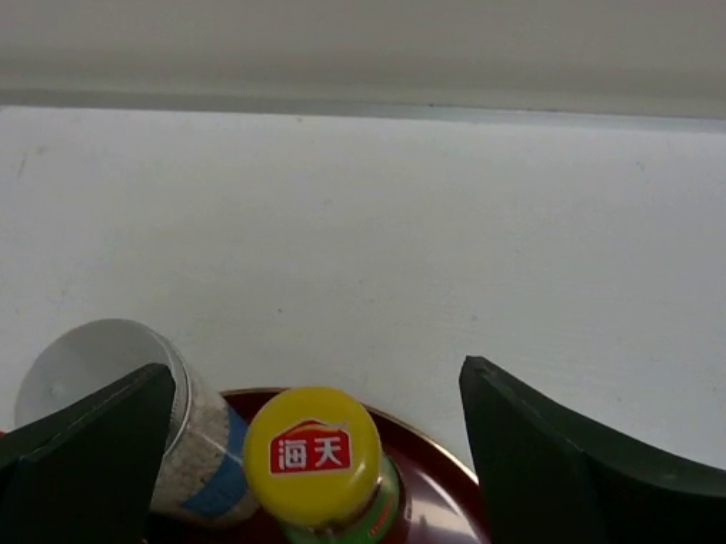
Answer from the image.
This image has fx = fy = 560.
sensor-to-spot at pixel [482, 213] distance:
38.9 centimeters
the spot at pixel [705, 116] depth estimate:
42.4 centimeters
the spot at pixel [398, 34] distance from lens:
40.6 centimeters
